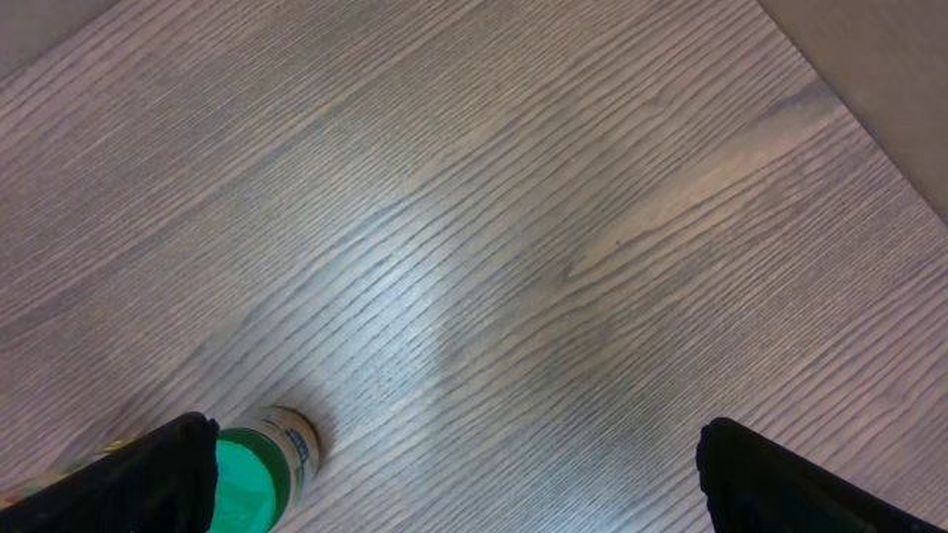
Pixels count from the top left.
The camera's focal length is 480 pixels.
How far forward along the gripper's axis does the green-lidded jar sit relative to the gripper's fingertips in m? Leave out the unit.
0.14

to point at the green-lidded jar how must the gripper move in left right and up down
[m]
0.12 to the left; 0.14 down

